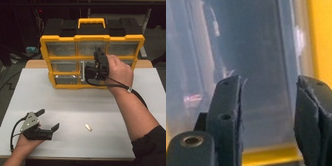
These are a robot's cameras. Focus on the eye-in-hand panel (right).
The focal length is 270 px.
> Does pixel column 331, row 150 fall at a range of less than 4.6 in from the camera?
yep
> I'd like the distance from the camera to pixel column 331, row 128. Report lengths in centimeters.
It's roughly 7.8 cm from the lens.
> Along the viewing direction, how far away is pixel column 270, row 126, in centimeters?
The depth is 14.9 cm.
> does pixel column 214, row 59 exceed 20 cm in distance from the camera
nope
